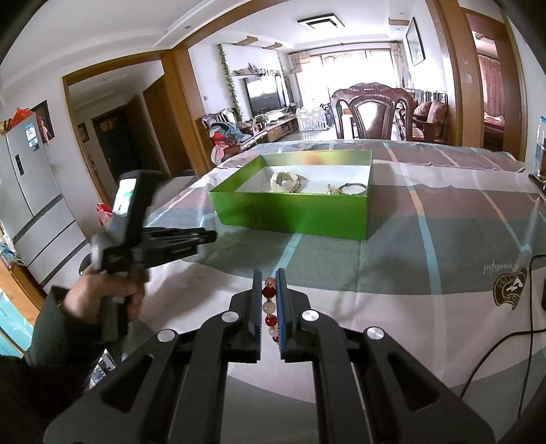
(1) Report the depth value at the point at x=349, y=197.
1: 121 mm 2: 28 mm 3: 252 mm 4: 58 mm
Solution: 3: 252 mm
(2) Where along the depth axis is the point at x=124, y=148, counting from the camera?
1: 5309 mm 2: 3638 mm
Solution: 2: 3638 mm
(3) how far is it the point at x=428, y=299 to the cream watch located at x=285, y=181
1: 359 mm 2: 180 mm 3: 715 mm
Solution: 1: 359 mm
(4) Distance between the point at x=210, y=157 and the point at x=261, y=106 please
1: 1139 mm 2: 1993 mm
Solution: 2: 1993 mm
(5) Find out if the cream watch located at x=285, y=181 is farther than 700 mm from the camera
1: Yes 2: No
Solution: 2: No
(6) From where the camera sits, does the point at x=261, y=106 lie nearer than the point at x=255, y=389?
1: Yes 2: No
Solution: 2: No
